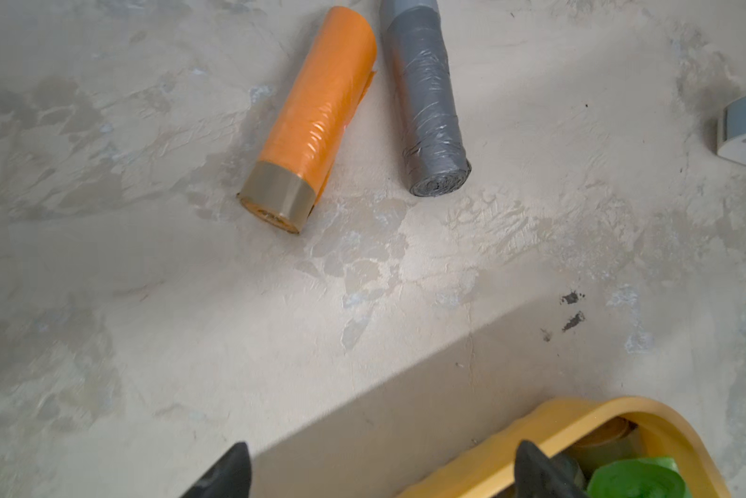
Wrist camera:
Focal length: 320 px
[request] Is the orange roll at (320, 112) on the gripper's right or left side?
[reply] Left.
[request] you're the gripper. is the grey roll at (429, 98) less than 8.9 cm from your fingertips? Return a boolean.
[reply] False
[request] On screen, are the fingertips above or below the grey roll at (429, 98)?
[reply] Below.
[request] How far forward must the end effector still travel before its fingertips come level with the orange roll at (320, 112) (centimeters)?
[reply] Approximately 16.5 cm.
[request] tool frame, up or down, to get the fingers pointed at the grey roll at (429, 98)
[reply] Up.
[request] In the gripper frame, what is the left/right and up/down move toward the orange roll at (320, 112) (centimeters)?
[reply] 4.2 cm left / 8.3 cm up.
